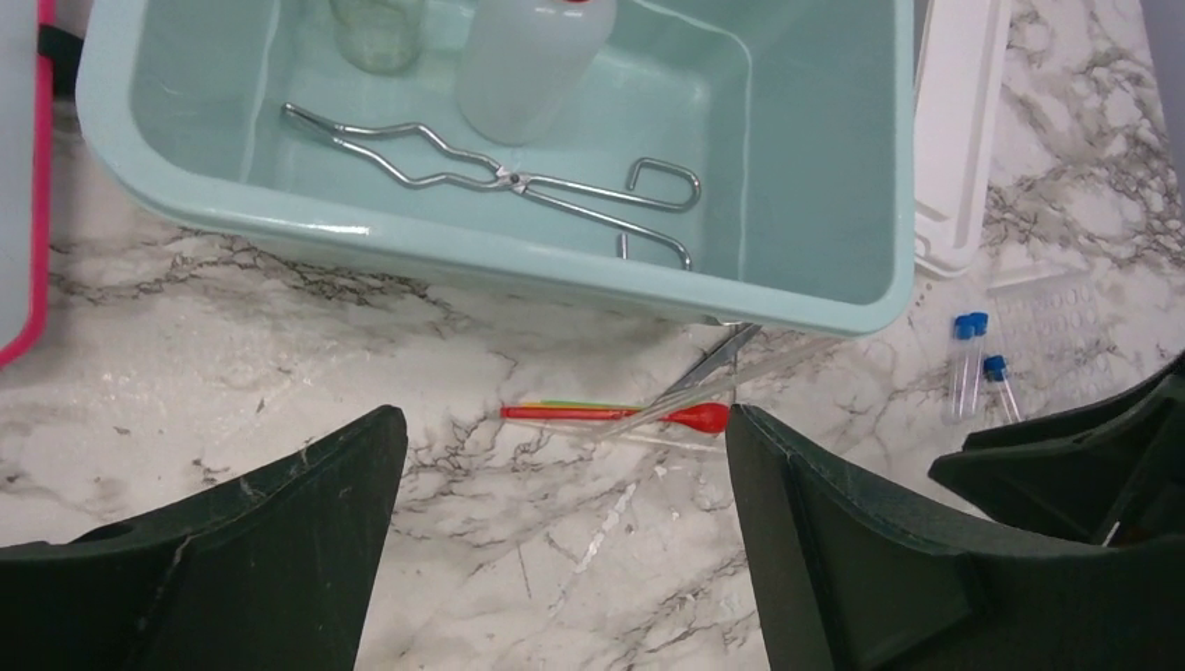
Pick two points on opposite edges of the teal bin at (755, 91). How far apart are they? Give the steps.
True size ≈ 28.0 cm
Edge pixels: (108, 167), (911, 167)
Apparent size = 911 - 108 = 803 px
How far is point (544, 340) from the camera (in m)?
0.34
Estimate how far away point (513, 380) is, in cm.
33.4
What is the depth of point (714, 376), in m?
0.38
